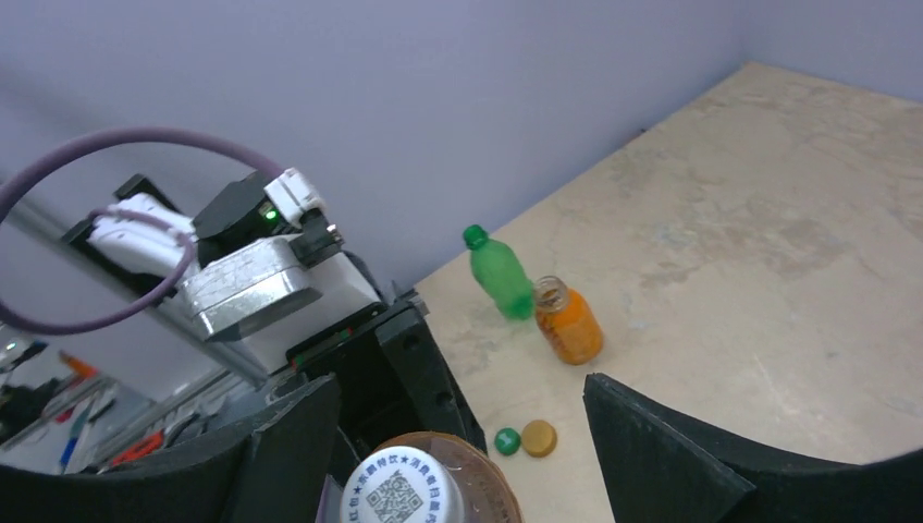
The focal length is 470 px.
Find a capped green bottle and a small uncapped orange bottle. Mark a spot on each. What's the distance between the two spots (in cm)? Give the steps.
Capped green bottle: at (495, 272), depth ≈ 60.7 cm
Small uncapped orange bottle: at (566, 324), depth ≈ 52.6 cm
Gap across the image ≈ 9.3 cm
Depth gap = 60.7 - 52.6 = 8.1 cm
Straight-line distance = sqrt(gap across the image^2 + depth gap^2) = sqrt(9.3^2 + 8.1^2) = 12.3 cm
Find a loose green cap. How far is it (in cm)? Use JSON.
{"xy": [506, 440], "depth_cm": 54.4}
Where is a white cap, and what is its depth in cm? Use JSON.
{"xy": [403, 487], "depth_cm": 12.1}
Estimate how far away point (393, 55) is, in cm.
66.3
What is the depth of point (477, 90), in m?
0.724
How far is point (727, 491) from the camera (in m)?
0.067
